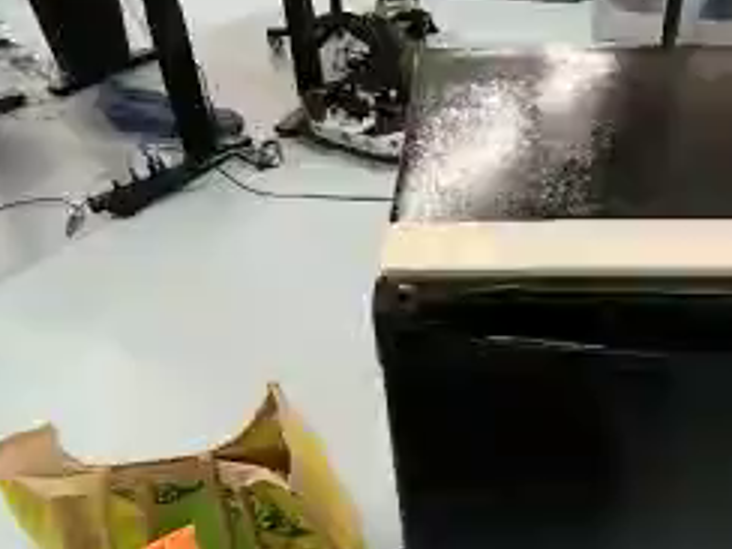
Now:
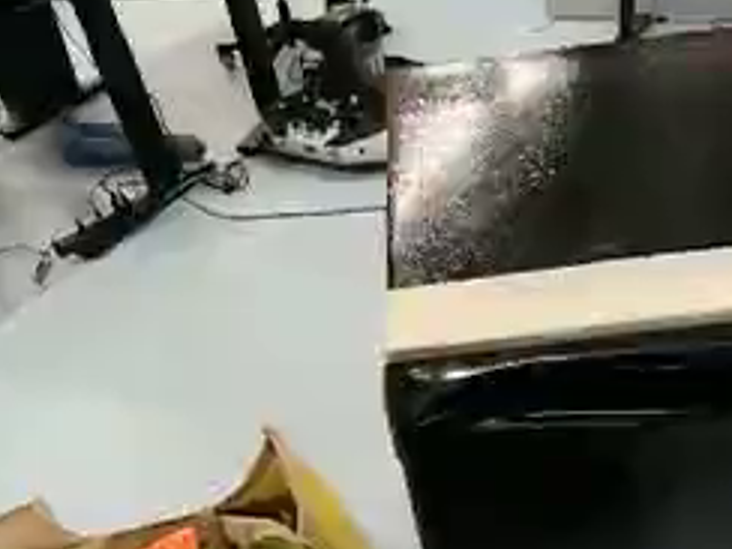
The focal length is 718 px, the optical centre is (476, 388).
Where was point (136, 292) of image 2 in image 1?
[162, 253]
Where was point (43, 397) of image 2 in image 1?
[61, 340]
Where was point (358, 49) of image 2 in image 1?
[404, 46]
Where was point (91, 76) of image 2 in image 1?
[144, 44]
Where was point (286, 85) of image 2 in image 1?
[329, 73]
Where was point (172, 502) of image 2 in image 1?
[174, 447]
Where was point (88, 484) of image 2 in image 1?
[95, 423]
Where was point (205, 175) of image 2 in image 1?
[241, 150]
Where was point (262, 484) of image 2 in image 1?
[260, 434]
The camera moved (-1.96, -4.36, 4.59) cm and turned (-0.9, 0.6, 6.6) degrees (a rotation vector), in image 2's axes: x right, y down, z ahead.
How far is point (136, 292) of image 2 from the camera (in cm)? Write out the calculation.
Match in image 1: (162, 253)
Lens distortion: small
With the camera's turn undone = (162, 253) rotated by (0.9, -0.6, -6.6) degrees = (138, 278)
Parallax in y = 278 - 292 = -14 px
Pixels from centre = 278 - 388 = -110 px
Depth = (focal length * move down - pixels from centre * move ahead) / parallax = (718 * (-4.36) - (-110) * 4.59) / (-14) = (-3130.48 - (-504.9)) / (-14) = -2625.58 / (-14) = 187.5 cm
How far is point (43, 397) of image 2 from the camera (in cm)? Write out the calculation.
Match in image 1: (61, 340)
Lens distortion: small
With the camera's turn undone = (61, 340) rotated by (0.9, -0.6, -6.6) degrees = (47, 377)
Parallax in y = 377 - 397 = -20 px
Pixels from centre = 377 - 388 = -11 px
Depth = (focal length * move down - pixels from centre * move ahead) / parallax = (718 * (-4.36) - (-11) * 4.59) / (-20) = (-3130.48 - (-50.49)) / (-20) = -3079.99 / (-20) = 154.0 cm
